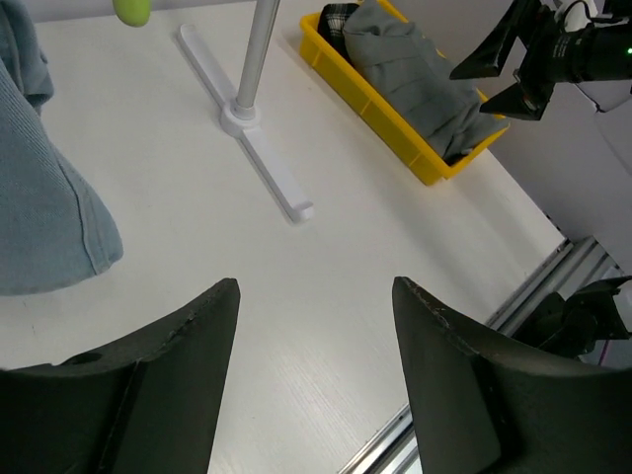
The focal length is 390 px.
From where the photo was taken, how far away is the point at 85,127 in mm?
487

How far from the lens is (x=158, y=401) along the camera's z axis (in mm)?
76

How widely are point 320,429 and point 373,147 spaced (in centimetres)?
44.3

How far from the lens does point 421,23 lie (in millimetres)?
846

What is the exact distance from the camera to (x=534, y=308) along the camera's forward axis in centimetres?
61.5

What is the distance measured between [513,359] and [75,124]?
1.836 ft

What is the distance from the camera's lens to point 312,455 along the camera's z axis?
1.337ft

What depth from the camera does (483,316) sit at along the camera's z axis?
57.5cm

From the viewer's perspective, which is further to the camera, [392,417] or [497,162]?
[497,162]

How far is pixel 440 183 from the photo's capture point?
67.9 centimetres

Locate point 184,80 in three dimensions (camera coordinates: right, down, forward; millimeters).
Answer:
(-199, -235, 580)

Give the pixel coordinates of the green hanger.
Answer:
(131, 10)

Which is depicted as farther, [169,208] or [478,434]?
[169,208]

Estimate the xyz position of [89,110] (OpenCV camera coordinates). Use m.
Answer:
(-0.296, -0.164, 0.501)

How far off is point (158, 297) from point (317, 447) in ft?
0.78

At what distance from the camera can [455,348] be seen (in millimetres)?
82

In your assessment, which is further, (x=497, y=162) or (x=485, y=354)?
(x=497, y=162)

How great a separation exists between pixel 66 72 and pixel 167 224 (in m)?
0.26
